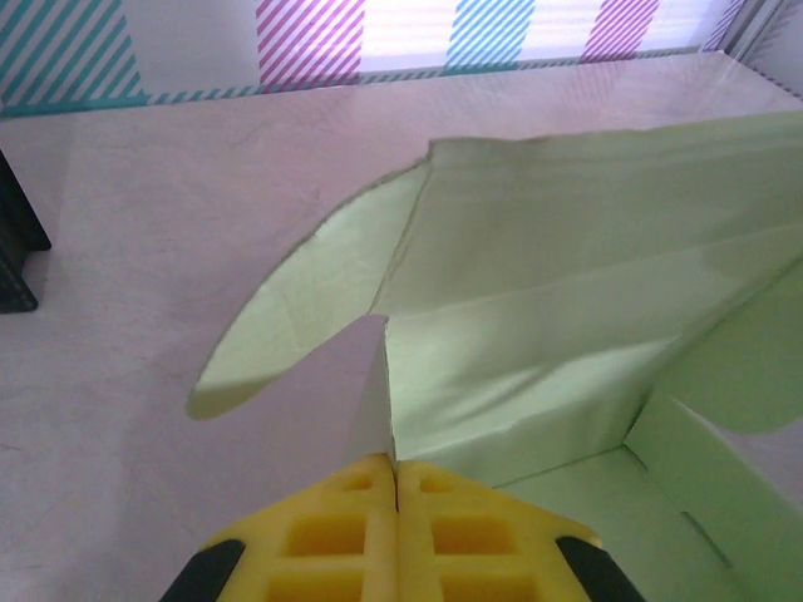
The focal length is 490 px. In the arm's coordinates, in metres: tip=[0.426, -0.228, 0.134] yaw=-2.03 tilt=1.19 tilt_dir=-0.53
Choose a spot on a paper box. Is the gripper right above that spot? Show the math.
Paper box: at (590, 294)
Going straight down, the gripper lands: below the picture
Gap right in the picture ~ 0.044 m
Gap up in the picture ~ 0.043 m
Picture right, in the arm's axes = (cos(yaw), sin(yaw)) = (cos(-2.03), sin(-2.03)) = (-0.443, -0.896)
Picture up, in the arm's axes = (-sin(yaw), cos(yaw)) = (0.896, -0.443)
Move = gap right * picture right + gap up * picture up = 0.044 * (-0.443, -0.896) + 0.043 * (0.896, -0.443) = (0.019, -0.058) m
New position = tip + move = (0.426, -0.228) + (0.019, -0.058) = (0.445, -0.286) m
Distance to move = sqrt(0.019**2 + (-0.058)**2) = 0.061 m
Lined up (within 0.02 m)? 0.061 >= 0.02, so no
